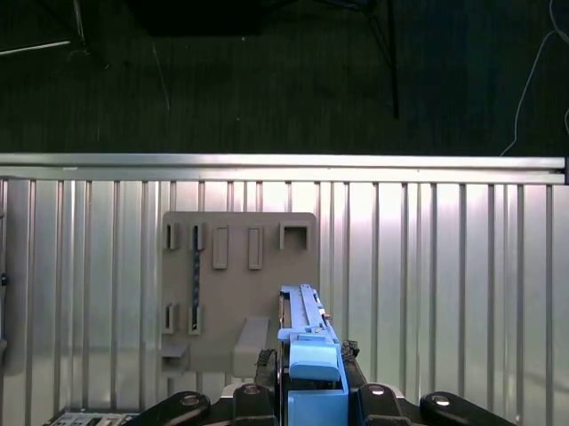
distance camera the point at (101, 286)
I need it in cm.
48.3 cm.
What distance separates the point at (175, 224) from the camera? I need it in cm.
45.8 cm.
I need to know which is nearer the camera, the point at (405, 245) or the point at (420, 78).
The point at (405, 245).
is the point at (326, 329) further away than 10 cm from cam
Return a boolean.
True
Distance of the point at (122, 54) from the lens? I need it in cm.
132.0 cm.
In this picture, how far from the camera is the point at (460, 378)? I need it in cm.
47.5 cm.
